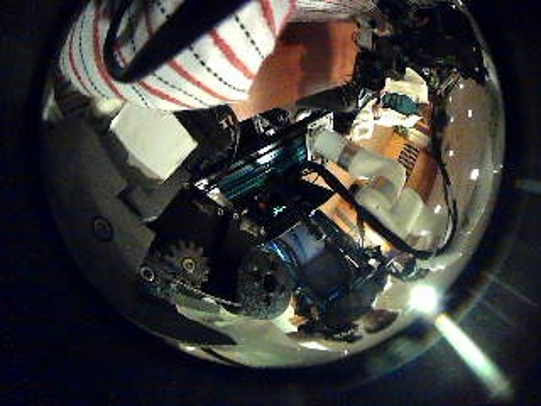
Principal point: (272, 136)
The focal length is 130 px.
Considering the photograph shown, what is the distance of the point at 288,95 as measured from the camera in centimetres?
26.6

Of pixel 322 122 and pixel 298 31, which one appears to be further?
pixel 322 122

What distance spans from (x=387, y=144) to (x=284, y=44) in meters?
6.307

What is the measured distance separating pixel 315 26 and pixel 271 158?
374 millimetres

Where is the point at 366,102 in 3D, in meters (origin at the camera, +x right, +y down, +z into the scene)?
(0.630, -0.233, 0.723)

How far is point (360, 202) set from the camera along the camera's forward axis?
0.251 metres

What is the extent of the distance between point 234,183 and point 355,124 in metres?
0.812

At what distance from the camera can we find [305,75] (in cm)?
26.4

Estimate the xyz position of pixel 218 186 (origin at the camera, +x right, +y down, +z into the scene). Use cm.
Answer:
(-15.5, 14.5, 34.1)

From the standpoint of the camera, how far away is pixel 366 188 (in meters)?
0.258

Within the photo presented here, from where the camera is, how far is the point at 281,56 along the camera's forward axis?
0.721 feet

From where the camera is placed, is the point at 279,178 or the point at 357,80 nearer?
the point at 357,80

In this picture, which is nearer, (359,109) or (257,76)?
(257,76)

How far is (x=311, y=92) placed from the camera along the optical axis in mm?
294

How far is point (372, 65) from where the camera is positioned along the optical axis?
0.158 m

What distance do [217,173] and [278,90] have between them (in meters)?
0.258

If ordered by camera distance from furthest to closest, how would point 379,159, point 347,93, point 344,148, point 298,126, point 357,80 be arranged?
1. point 347,93
2. point 298,126
3. point 344,148
4. point 379,159
5. point 357,80

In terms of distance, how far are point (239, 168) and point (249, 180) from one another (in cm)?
6.4

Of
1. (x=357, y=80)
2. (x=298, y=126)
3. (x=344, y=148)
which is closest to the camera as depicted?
(x=357, y=80)

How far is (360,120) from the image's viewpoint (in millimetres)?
741

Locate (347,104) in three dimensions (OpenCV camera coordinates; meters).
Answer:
(0.467, -0.205, 0.713)

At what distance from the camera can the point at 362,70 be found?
176 mm

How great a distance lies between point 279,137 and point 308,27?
29.6 cm
